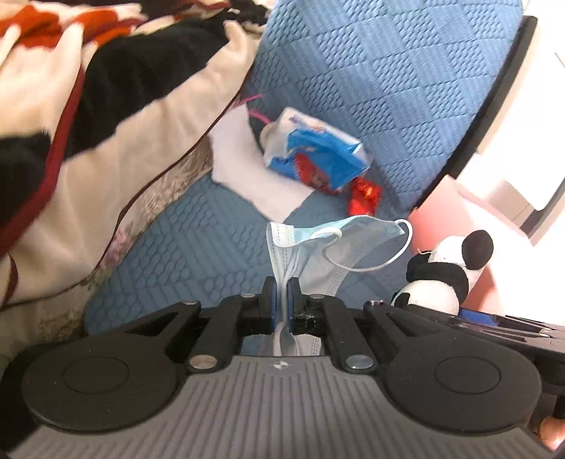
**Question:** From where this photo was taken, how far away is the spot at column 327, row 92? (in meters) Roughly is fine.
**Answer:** About 0.36 m

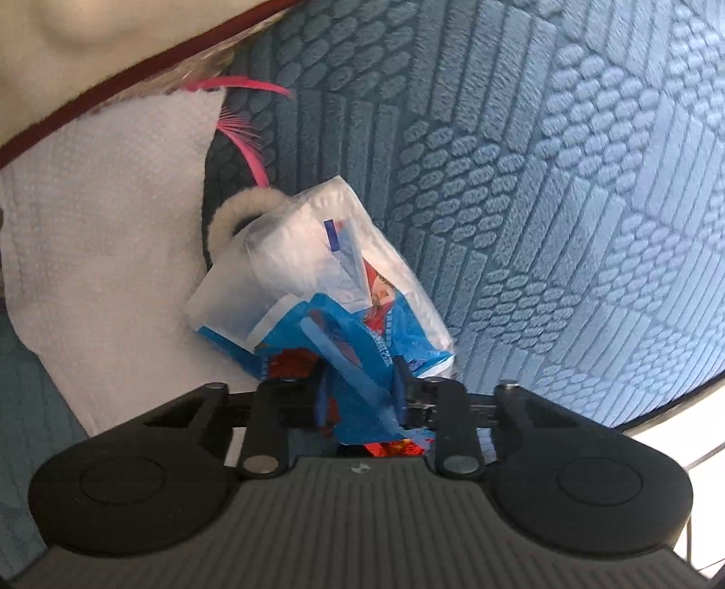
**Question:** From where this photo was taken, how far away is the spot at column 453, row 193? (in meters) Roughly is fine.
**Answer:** About 0.14 m

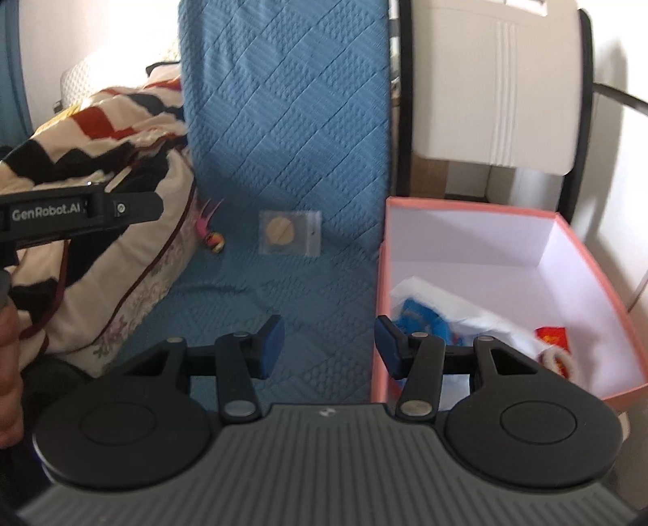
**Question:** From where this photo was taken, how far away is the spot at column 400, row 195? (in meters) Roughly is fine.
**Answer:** About 0.45 m

